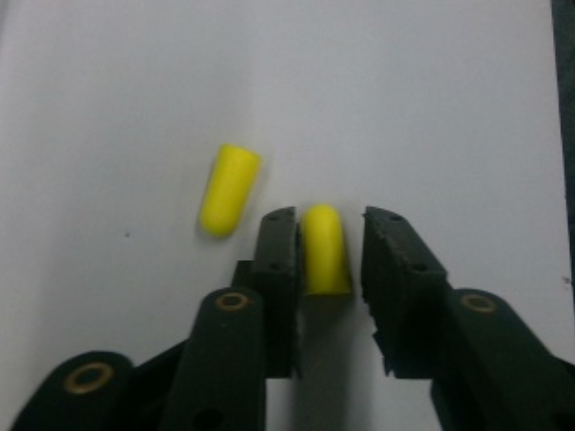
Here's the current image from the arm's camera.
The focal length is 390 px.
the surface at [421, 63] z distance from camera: 0.128 meters
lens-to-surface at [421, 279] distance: 0.070 meters
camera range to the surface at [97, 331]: 0.111 meters
